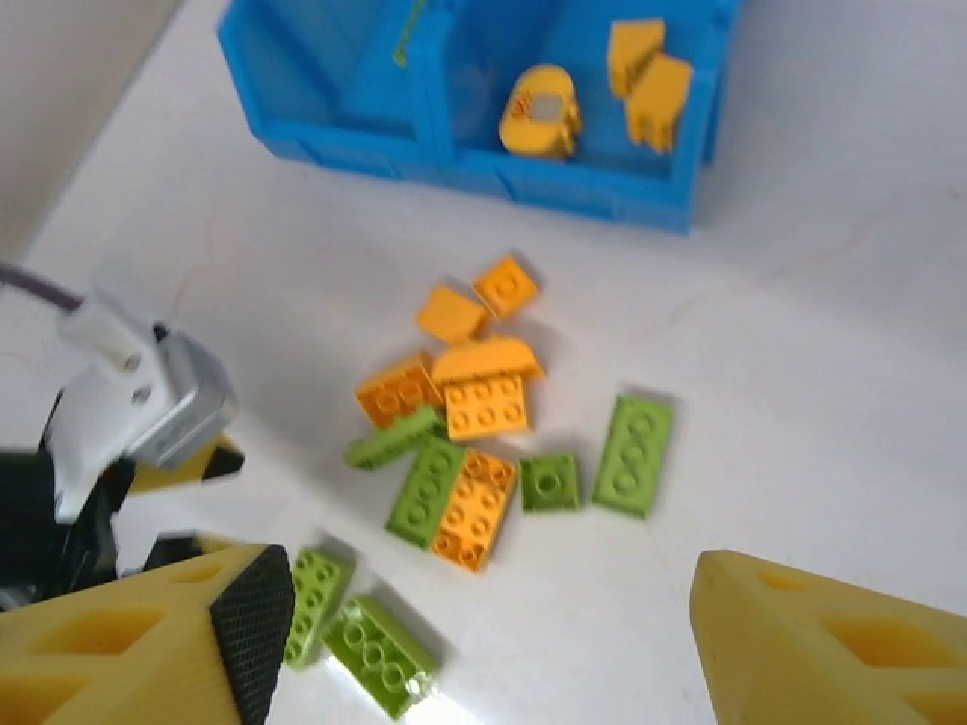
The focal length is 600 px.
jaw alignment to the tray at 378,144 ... Left: 7.0 cm and up: 2.7 cm
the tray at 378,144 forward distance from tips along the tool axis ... 33.2 cm
